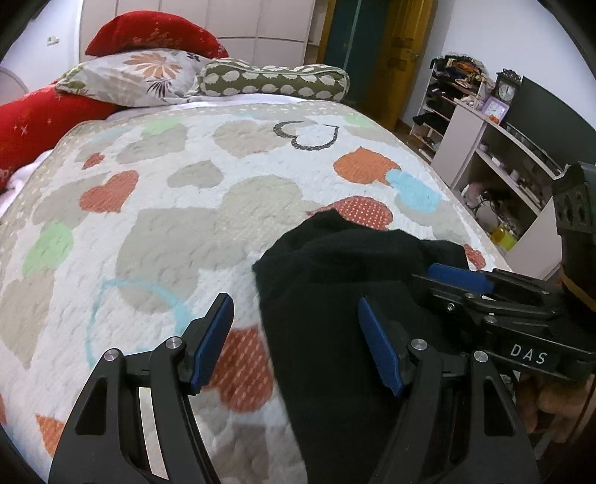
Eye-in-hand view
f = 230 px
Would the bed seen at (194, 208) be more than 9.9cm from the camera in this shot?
yes

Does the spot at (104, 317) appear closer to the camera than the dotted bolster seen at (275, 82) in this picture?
yes

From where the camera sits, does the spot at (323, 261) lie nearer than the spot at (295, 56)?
yes

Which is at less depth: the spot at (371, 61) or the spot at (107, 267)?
spot at (107, 267)

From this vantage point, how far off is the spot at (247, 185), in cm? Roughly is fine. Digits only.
25

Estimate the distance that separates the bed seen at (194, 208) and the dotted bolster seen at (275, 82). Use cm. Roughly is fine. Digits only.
49

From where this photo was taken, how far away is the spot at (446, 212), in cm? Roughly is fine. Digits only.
28

